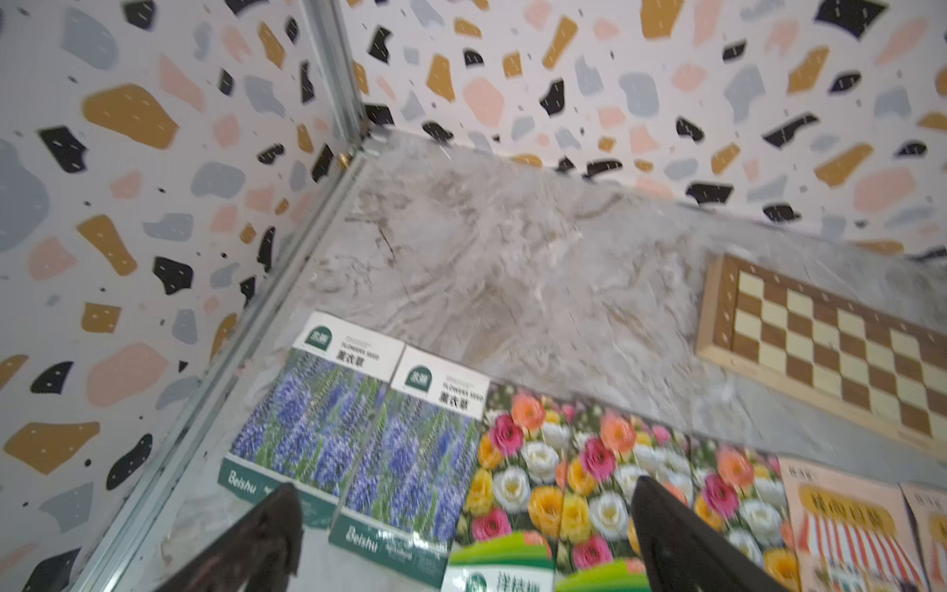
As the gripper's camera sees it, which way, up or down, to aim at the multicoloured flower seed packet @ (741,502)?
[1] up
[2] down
2
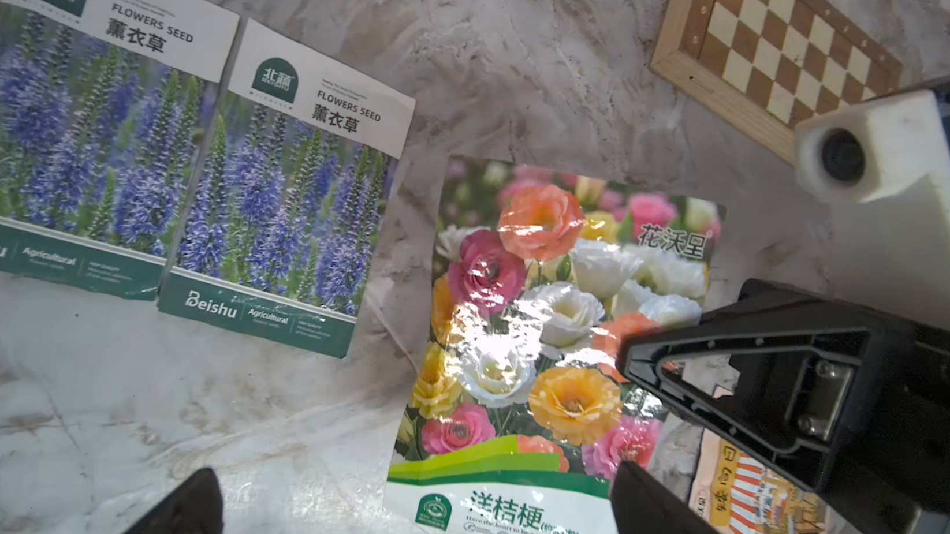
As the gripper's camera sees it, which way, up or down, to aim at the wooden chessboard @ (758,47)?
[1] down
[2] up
2
